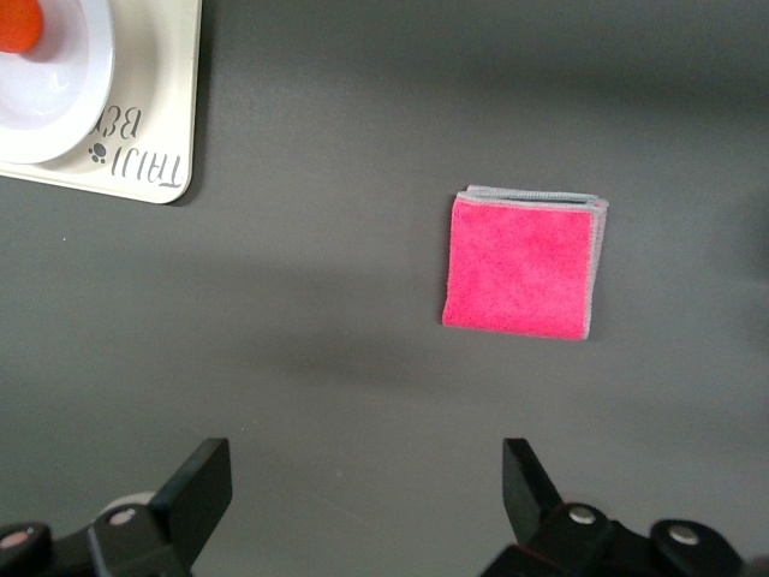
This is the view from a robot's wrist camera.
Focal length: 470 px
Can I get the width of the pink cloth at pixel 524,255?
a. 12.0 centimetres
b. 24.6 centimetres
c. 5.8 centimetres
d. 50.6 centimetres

a.

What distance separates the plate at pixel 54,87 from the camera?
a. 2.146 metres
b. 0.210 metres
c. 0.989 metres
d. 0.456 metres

d.

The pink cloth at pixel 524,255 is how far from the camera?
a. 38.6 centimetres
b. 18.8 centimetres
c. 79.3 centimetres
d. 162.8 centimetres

a.

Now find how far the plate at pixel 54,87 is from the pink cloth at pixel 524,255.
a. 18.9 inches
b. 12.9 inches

a.

